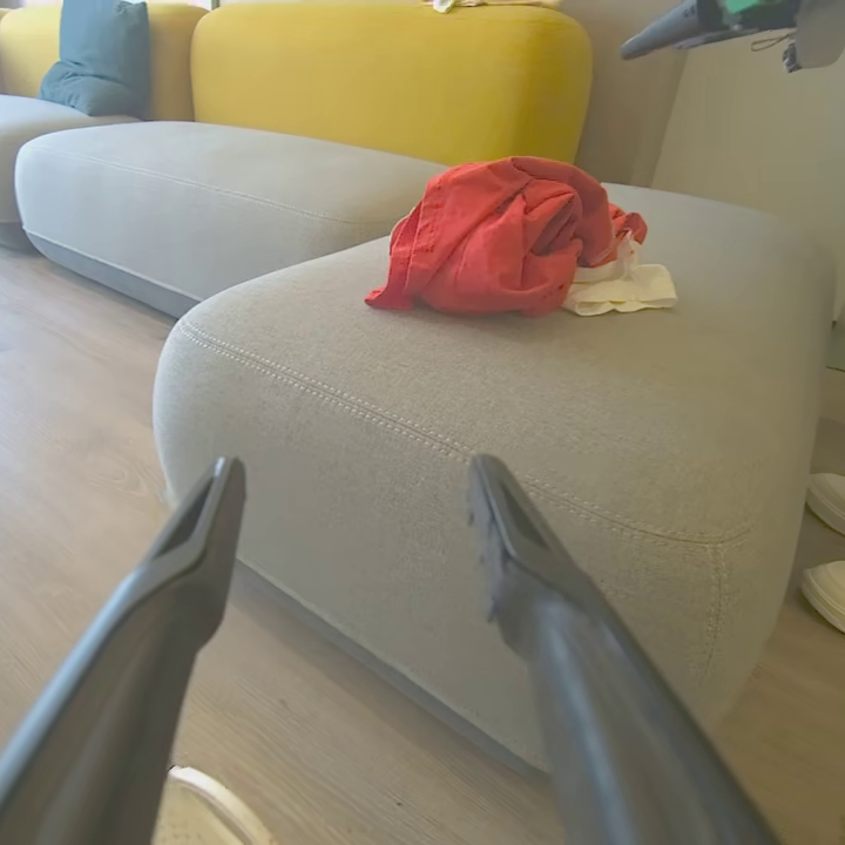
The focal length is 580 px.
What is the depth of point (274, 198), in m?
0.98
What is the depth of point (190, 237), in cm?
111.0
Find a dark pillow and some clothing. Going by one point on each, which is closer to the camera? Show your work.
Dark pillow: pixel (96, 80), depth ≈ 169.2 cm
Clothing: pixel (513, 221), depth ≈ 45.0 cm
Comparison: 45.0 < 169.2
Answer: clothing
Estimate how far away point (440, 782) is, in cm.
53.3
